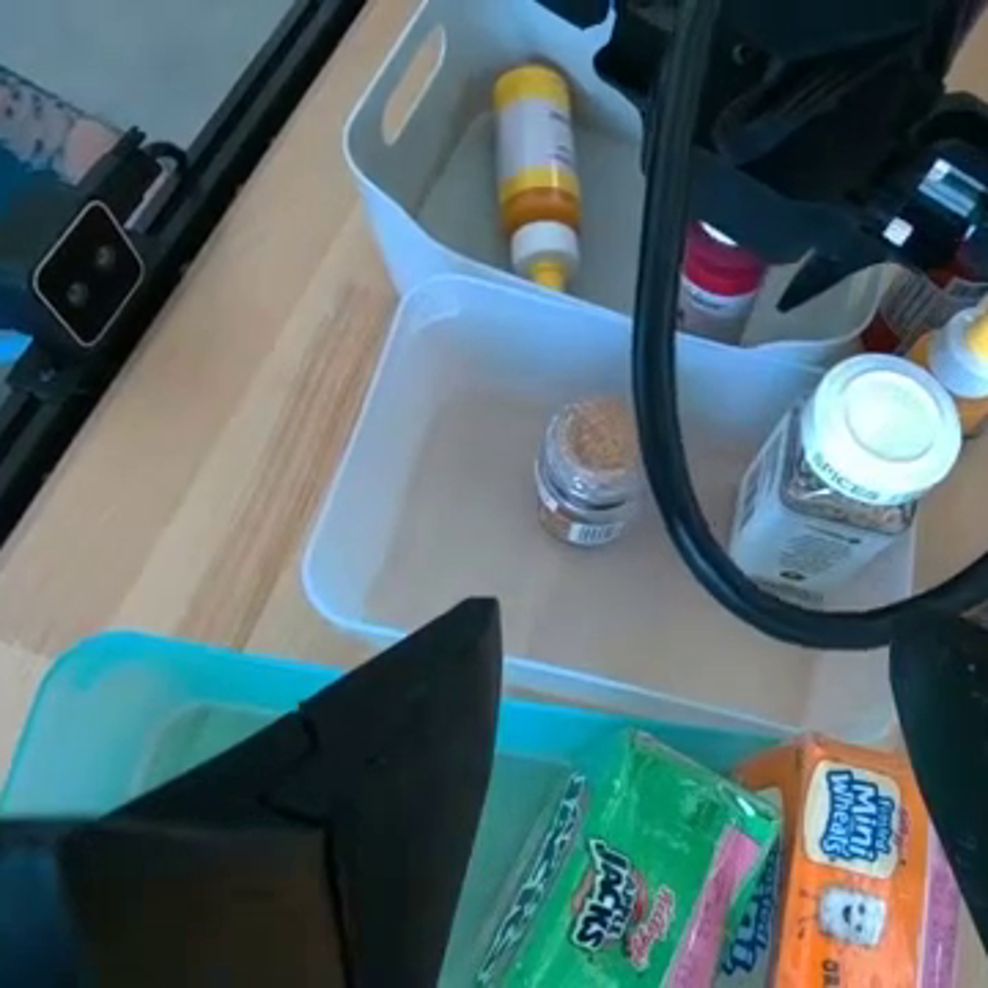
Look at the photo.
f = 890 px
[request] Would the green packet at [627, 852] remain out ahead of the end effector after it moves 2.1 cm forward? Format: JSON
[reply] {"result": true}
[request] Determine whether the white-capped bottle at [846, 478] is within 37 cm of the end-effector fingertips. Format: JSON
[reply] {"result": true}
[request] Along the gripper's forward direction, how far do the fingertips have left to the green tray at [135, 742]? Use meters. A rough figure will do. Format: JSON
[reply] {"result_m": 0.15}
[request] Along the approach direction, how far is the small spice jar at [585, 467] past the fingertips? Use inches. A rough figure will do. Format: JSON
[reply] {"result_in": 7}
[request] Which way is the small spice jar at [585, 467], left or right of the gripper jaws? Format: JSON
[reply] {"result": "left"}
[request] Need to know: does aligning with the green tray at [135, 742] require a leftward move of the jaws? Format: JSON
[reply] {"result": true}
